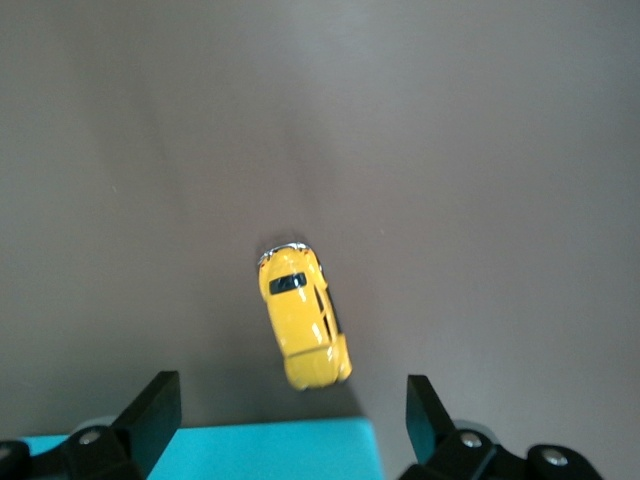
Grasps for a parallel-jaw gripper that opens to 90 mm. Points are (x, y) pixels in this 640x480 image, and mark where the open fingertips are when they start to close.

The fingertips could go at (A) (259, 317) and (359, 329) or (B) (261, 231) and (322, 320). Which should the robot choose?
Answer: A

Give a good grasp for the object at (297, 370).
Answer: [[264, 323], [345, 302]]

